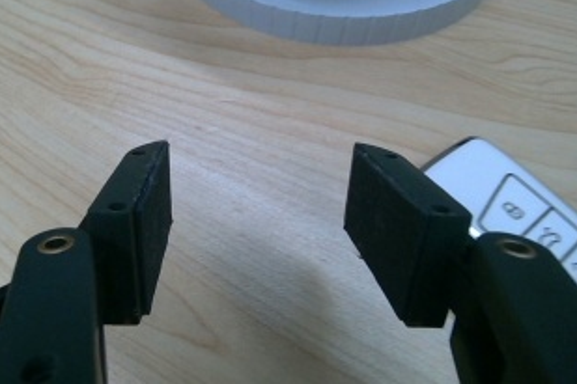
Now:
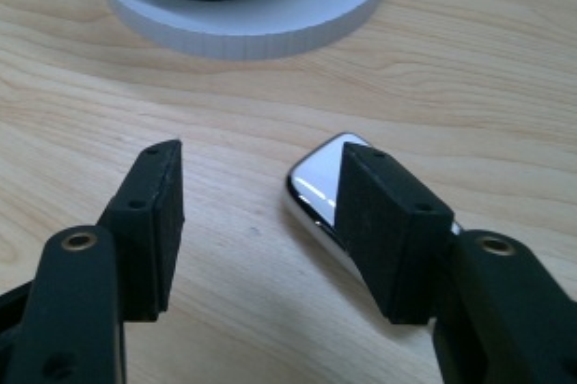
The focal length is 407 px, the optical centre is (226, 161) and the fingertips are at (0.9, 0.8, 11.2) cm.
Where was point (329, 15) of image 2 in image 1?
out of view
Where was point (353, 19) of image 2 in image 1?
[467, 4]
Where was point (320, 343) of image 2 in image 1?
out of view
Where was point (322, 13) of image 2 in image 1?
out of view
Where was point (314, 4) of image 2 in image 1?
out of view
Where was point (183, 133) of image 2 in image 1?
[273, 125]
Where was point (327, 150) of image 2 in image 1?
[455, 154]
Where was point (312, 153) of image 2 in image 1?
[441, 157]
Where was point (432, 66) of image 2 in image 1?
[560, 62]
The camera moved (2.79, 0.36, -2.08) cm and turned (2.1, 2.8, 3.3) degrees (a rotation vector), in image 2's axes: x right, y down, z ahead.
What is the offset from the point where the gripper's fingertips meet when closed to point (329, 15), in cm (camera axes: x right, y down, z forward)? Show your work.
Match in image 1: out of view, so can't triangulate
Depth by eye ≈ 19.5 cm
Right of the camera = (x - centre x) * depth / focal length = (329 - 226) * 19.5 / 407 = 4.9 cm
Down from the camera = (y - centre y) * depth / focal length = (15 - 161) * 19.5 / 407 = -7.0 cm
Offset = (right, down, depth) - fingertips = (4.9, -7.0, 19.5) - (0.9, 0.8, 11.2) = (4.0, -7.8, 8.3) cm
Between the fingers? no
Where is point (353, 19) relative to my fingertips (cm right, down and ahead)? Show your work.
Match in image 1: (467, 4)
Lens distortion: small
With the camera's turn undone = (467, 4) rotated by (-2.1, -2.8, -3.3) degrees = (429, 12)
Parallax in x = 429 - 353 = 76 px
Pixels from centre = 429 - 226 = 203 px
Depth = (focal length * move right - pixels from centre * move ahead) / parallax = (407 * 2.79 - 203 * (-2.08)) / 76 = (1135.53 - (-422.24)) / 76 = 1557.77 / 76 = 20.5 cm
Right of the camera = (x - centre x) * depth / focal length = (353 - 226) * 20.5 / 407 = 6.4 cm
Down from the camera = (y - centre y) * depth / focal length = (19 - 161) * 20.5 / 407 = -7.2 cm
Offset = (right, down, depth) - fingertips = (6.4, -7.2, 20.5) - (0.9, 0.8, 11.2) = (5.5, -8.0, 9.3) cm
Between the fingers? no
